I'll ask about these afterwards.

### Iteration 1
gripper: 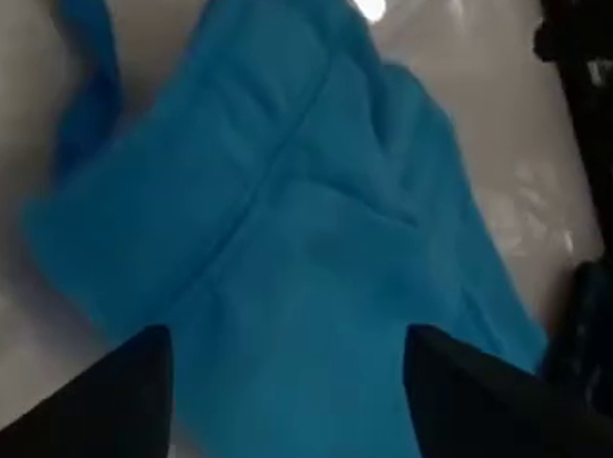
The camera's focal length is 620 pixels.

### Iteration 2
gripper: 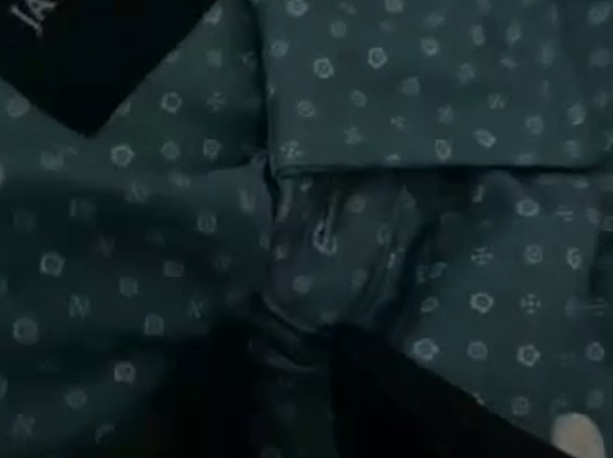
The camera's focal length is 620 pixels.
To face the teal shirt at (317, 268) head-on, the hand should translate 0.2 cm right and 1.7 cm up.
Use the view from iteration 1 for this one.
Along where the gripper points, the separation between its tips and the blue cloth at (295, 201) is 9.7 cm.
